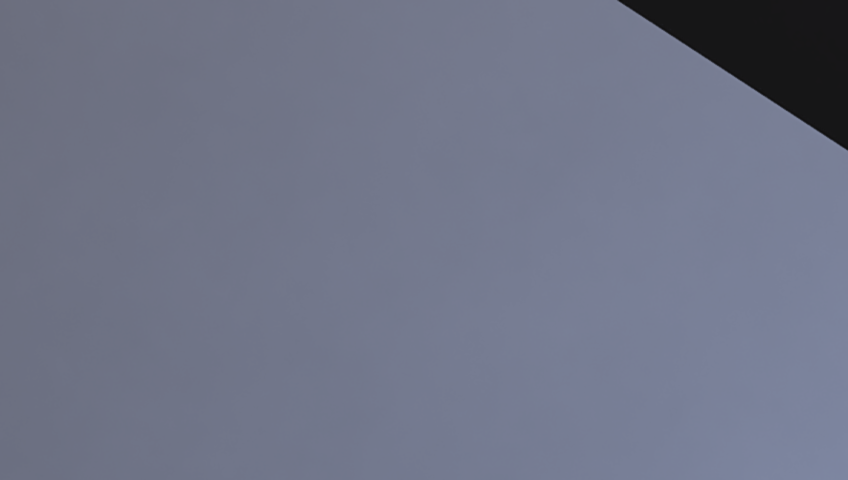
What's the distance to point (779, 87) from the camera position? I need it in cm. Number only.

34.9

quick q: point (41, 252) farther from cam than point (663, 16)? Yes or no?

Yes

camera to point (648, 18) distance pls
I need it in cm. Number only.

36.6

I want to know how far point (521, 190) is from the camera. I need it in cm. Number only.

99.3

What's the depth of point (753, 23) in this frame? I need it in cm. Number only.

34.2

